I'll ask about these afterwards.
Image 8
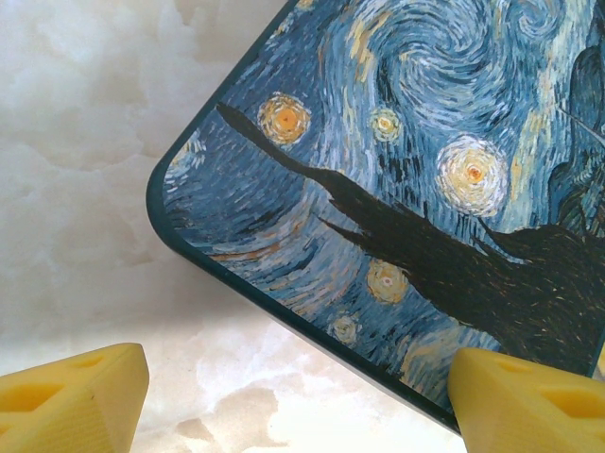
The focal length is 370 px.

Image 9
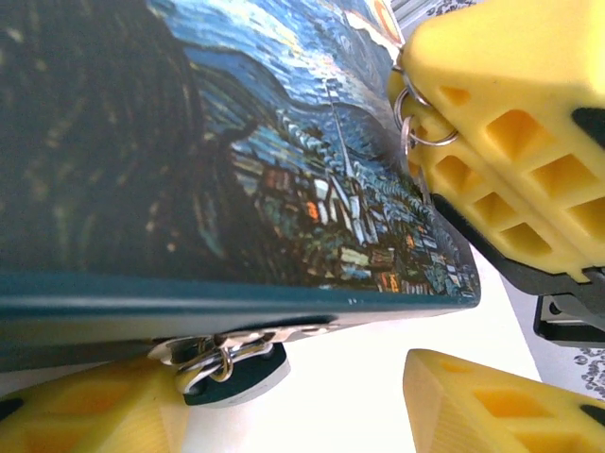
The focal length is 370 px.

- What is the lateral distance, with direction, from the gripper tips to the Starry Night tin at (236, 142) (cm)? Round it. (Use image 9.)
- left by 1 centimeter
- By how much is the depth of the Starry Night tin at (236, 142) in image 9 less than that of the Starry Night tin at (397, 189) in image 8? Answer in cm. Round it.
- 5 centimeters
